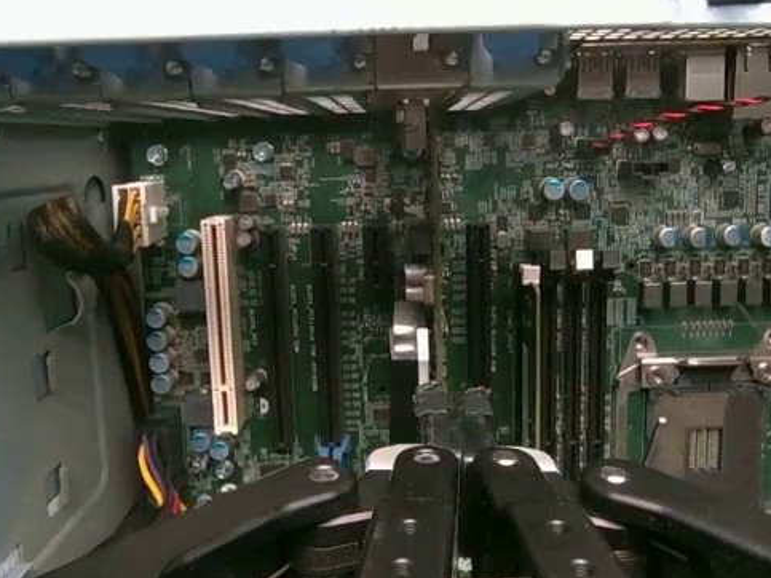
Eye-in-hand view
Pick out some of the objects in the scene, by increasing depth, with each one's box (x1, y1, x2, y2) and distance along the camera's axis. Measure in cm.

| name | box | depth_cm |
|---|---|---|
| black cable bundle | [27, 195, 153, 422] | 18.2 |
| white expansion slot | [200, 216, 247, 434] | 23.8 |
| black memory slot | [260, 230, 295, 449] | 24.4 |
| blue capacitor | [176, 230, 201, 255] | 24.5 |
| blue capacitor | [177, 255, 201, 279] | 24.5 |
| black memory slot | [466, 224, 492, 388] | 24.6 |
| blue capacitor | [563, 177, 591, 203] | 24.6 |
| blue capacitor | [540, 177, 565, 201] | 24.6 |
| blue capacitor | [145, 302, 174, 329] | 24.8 |
| blue capacitor | [145, 326, 176, 353] | 24.9 |
| blue capacitor | [150, 370, 177, 396] | 25.0 |
| black memory slot | [583, 275, 608, 465] | 25.3 |
| blue capacitor | [188, 430, 212, 455] | 25.4 |
| black memory slot | [310, 227, 345, 444] | 25.4 |
| blue capacitor | [208, 439, 231, 461] | 25.5 |
| black memory slot | [559, 271, 587, 476] | 25.5 |

